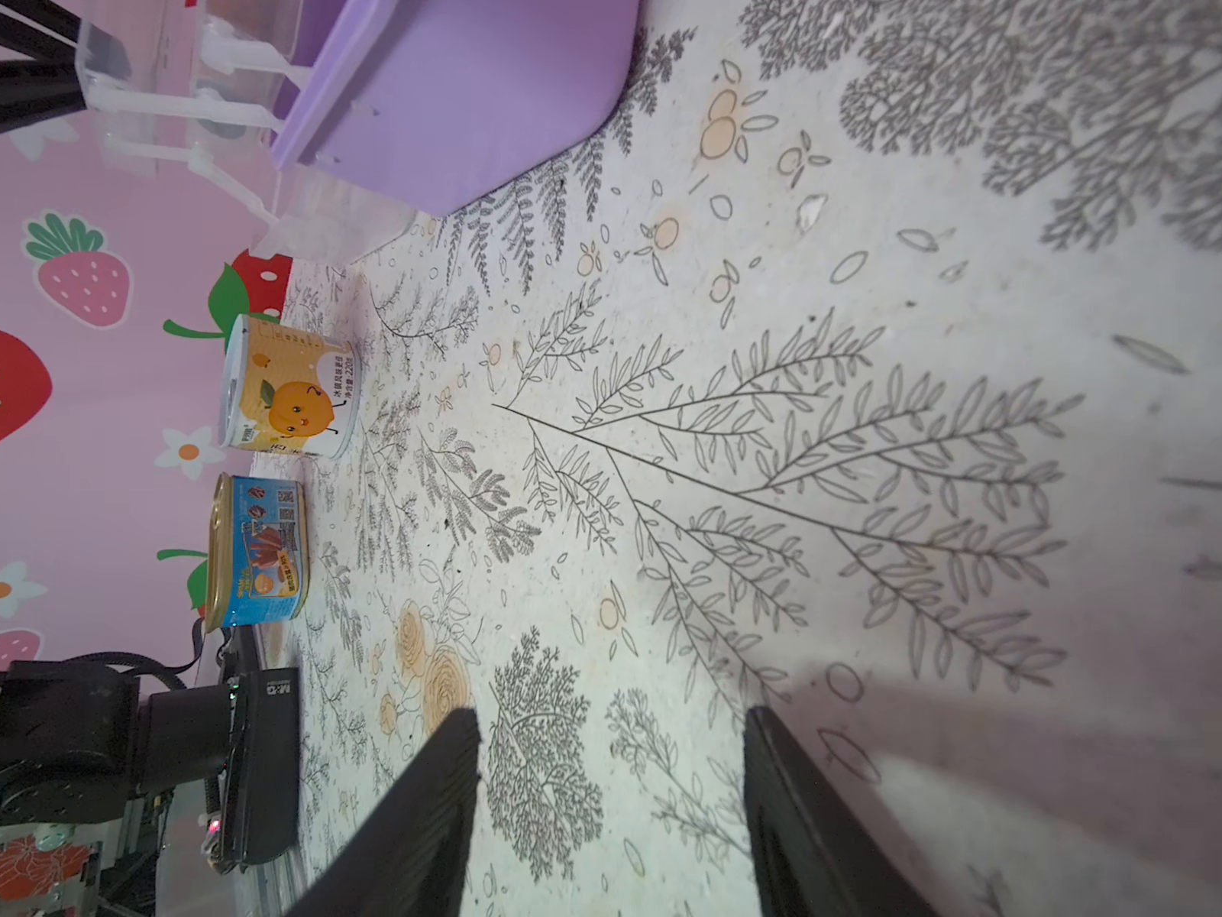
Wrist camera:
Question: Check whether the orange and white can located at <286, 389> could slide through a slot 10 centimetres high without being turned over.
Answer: yes

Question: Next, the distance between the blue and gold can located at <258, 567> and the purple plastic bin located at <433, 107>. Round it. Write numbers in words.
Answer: thirty-one centimetres

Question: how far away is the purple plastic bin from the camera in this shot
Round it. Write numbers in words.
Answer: sixteen centimetres

